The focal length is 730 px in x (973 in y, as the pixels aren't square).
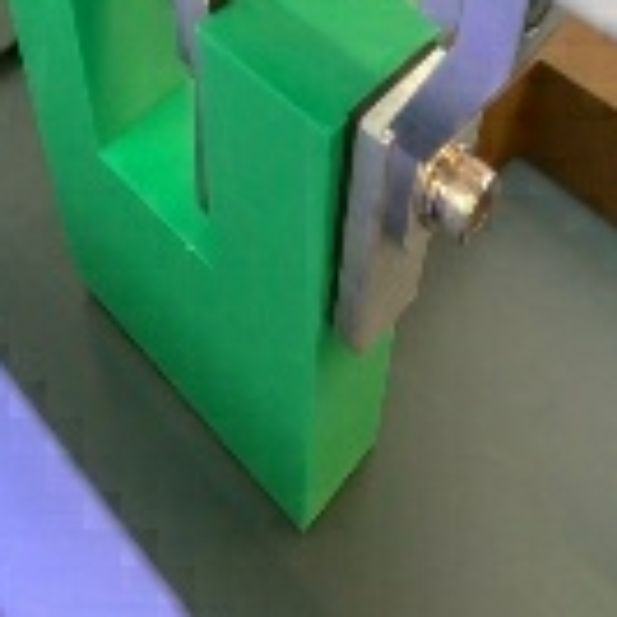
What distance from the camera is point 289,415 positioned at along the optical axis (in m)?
0.171

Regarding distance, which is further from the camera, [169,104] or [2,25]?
[2,25]

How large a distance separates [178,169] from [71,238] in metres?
0.060

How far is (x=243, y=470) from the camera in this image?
19.8cm

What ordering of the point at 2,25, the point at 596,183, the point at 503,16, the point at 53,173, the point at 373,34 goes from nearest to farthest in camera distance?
the point at 503,16 < the point at 373,34 < the point at 53,173 < the point at 596,183 < the point at 2,25

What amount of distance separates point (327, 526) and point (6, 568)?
88 millimetres

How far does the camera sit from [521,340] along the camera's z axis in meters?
0.222

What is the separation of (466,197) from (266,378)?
6.8cm

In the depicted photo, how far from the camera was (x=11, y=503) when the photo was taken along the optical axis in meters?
0.131

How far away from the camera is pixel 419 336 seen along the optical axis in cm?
22.2

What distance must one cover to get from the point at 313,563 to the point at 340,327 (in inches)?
2.42

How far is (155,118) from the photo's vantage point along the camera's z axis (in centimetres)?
18.8

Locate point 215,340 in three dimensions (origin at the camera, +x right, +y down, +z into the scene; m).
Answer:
(-0.023, 0.006, 0.180)

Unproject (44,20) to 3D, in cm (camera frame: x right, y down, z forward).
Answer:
(-6.3, -5.1, 17.2)

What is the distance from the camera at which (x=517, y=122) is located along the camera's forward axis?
0.253 meters

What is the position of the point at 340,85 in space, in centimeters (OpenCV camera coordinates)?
(0.5, -2.7, 12.3)

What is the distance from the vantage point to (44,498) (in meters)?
0.132

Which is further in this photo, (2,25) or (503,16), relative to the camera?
(2,25)

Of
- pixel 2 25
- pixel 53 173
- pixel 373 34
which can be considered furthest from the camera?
pixel 2 25

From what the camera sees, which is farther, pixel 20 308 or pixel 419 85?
pixel 20 308

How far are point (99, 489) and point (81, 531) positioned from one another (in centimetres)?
6.7

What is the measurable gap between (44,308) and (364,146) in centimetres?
14.3

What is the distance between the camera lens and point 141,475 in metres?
0.196
